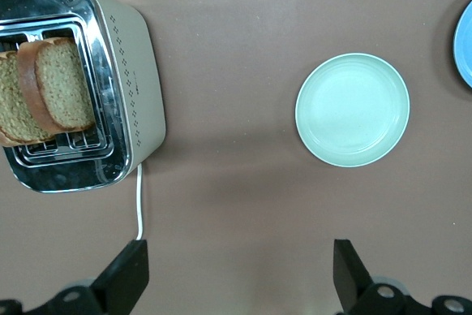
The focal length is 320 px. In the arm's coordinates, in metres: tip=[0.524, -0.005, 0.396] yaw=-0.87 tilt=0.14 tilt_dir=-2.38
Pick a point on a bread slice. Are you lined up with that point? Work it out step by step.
Bread slice: at (53, 84)
Going straight down, the gripper lands at: (254, 109)
Error right in the image ≈ -0.210 m
Error up in the image ≈ 0.070 m
Image right, in the arm's axes = (cos(yaw), sin(yaw)) = (cos(-0.87), sin(-0.87)) = (0.645, -0.764)
Image up, in the arm's axes = (-sin(yaw), cos(yaw)) = (0.764, 0.645)
Move = error right × image right + error up × image up = -0.210 × (0.645, -0.764) + 0.070 × (0.764, 0.645) = (-0.082, 0.206) m
Target = tip + move = (0.524, -0.005) + (-0.082, 0.206) = (0.442, 0.201) m
Length of the move = √((-0.082)² + 0.206²) = 0.222 m
Lined up (within 0.02 m)? 0.222 ≥ 0.02, so no
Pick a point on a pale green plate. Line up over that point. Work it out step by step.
Pale green plate: at (352, 106)
Going straight down, the gripper lands at: (254, 109)
Error right in the image ≈ 0.173 m
Error up in the image ≈ 0.002 m
Image right, in the arm's axes = (cos(yaw), sin(yaw)) = (cos(-0.87), sin(-0.87)) = (0.645, -0.764)
Image up, in the arm's axes = (-sin(yaw), cos(yaw)) = (0.764, 0.645)
Move = error right × image right + error up × image up = 0.173 × (0.645, -0.764) + 0.002 × (0.764, 0.645) = (0.113, -0.131) m
Target = tip + move = (0.524, -0.005) + (0.113, -0.131) = (0.637, -0.136) m
Length of the move = √(0.113² + (-0.131)²) = 0.173 m
Lined up before moving (within 0.02 m)? 0.173 ≥ 0.02, so no
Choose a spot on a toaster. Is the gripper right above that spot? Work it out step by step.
Toaster: at (40, 9)
Going straight down, the gripper lands at: (254, 109)
Error right in the image ≈ -0.228 m
Error up in the image ≈ 0.150 m
Image right, in the arm's axes = (cos(yaw), sin(yaw)) = (cos(-0.87), sin(-0.87)) = (0.645, -0.764)
Image up, in the arm's axes = (-sin(yaw), cos(yaw)) = (0.764, 0.645)
Move = error right × image right + error up × image up = -0.228 × (0.645, -0.764) + 0.150 × (0.764, 0.645) = (-0.032, 0.271) m
Target = tip + move = (0.524, -0.005) + (-0.032, 0.271) = (0.492, 0.266) m
Length of the move = √((-0.032)² + 0.271²) = 0.273 m
Lined up (within 0.02 m)? 0.273 ≥ 0.02, so no
